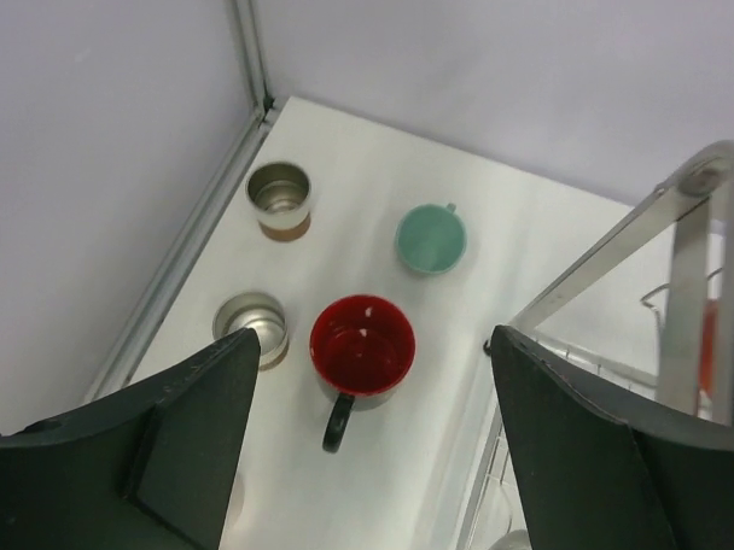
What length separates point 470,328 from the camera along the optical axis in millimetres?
594

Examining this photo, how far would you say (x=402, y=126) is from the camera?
709 mm

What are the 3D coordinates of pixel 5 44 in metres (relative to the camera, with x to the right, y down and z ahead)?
(-0.260, -0.166, 0.339)

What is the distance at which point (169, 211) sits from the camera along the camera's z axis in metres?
0.62

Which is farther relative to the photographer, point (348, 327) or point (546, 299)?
point (348, 327)

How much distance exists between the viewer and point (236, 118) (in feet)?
2.32

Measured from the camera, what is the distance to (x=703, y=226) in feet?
0.75

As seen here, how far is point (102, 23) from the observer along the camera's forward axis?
1.353ft

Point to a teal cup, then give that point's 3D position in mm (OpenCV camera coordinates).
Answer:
[430,239], at (83, -47, 620)

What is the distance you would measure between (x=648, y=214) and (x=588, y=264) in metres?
0.07

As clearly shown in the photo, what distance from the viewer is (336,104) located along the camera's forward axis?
0.71 m

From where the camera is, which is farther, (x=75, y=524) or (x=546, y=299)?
(x=546, y=299)

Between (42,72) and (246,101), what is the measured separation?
0.37 metres

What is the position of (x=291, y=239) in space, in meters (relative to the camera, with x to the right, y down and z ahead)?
(-0.099, -0.047, 0.622)

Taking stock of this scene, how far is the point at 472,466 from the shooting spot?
1.733 feet

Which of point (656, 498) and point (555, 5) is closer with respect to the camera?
point (656, 498)

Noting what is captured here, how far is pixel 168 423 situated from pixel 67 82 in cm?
42.6

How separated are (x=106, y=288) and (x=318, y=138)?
353 millimetres
